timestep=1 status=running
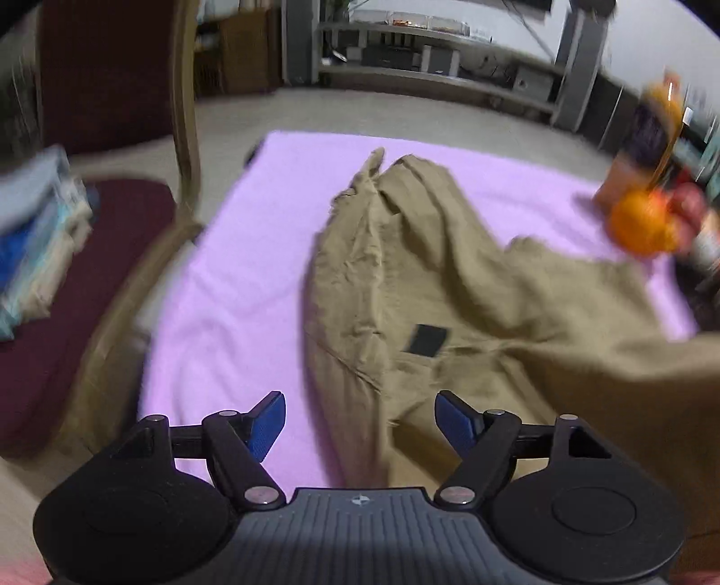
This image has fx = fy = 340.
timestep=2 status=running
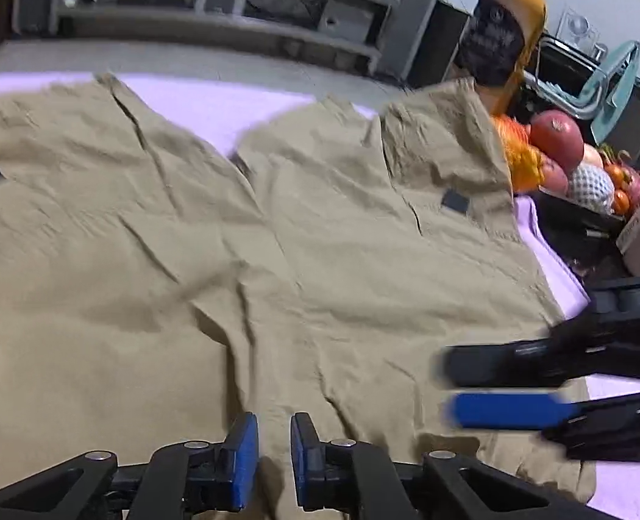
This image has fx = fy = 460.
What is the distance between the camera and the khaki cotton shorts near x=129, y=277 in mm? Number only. 227
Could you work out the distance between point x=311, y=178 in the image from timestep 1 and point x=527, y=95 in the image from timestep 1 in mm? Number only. 2129
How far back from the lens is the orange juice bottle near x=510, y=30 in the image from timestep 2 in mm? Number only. 440
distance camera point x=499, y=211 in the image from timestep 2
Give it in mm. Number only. 425
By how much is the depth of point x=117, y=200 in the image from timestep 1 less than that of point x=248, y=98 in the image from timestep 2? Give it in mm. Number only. 186
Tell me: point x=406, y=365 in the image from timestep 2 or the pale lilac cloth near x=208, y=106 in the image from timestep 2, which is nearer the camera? point x=406, y=365 in the image from timestep 2
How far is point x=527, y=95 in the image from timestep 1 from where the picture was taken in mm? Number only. 1658
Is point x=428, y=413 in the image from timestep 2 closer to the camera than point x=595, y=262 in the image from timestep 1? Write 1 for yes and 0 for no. 1
